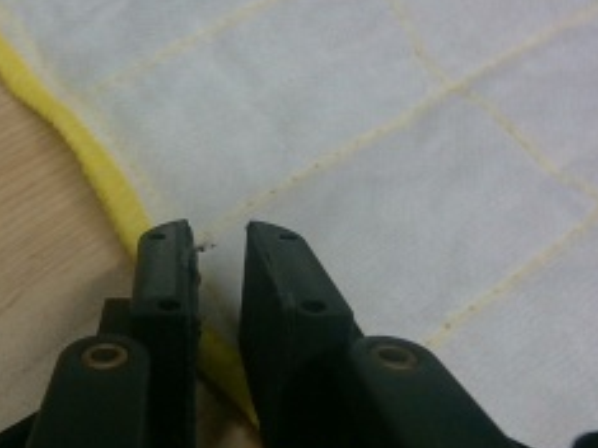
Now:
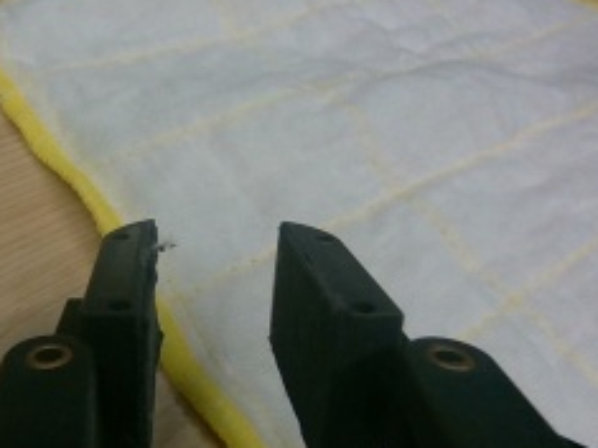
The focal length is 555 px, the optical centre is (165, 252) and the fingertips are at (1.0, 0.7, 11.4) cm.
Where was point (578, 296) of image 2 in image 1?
out of view
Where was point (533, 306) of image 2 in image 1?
out of view
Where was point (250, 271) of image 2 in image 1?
[269, 205]
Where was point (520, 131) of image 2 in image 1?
out of view
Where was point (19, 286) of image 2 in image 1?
[29, 242]
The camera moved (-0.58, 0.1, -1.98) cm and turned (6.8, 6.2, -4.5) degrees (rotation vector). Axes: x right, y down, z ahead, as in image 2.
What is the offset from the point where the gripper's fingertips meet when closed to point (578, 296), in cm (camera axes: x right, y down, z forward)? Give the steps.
In image 1: out of view, so can't triangulate
Estimated depth: about 16.0 cm
Right of the camera: about 12.1 cm
Down from the camera: about 1.3 cm
Offset = (right, down, depth) - fingertips = (12.1, 1.3, 16.0) - (1.0, 0.7, 11.4) = (11.1, 0.6, 4.6) cm
Would the fingertips close on that exact spot? no
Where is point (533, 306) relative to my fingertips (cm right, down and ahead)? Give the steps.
In image 1: out of view, so can't triangulate
Estimated depth: about 15.6 cm
Right of the camera = (x - centre x) * depth / focal length = (533 - 165) * 15.6 / 555 = 10.3 cm
Down from the camera = (y - centre y) * depth / focal length = (306 - 252) * 15.6 / 555 = 1.5 cm
Offset = (right, down, depth) - fingertips = (10.3, 1.5, 15.6) - (1.0, 0.7, 11.4) = (9.3, 0.8, 4.2) cm
Would the fingertips close on that exact spot? no
